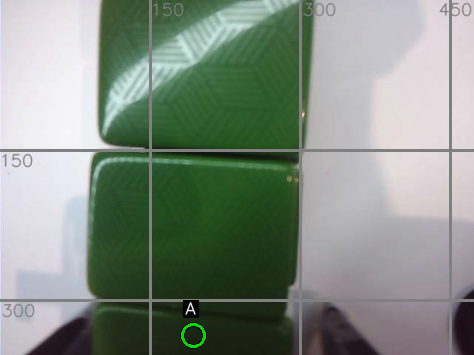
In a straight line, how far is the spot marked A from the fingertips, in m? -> around 0.025m
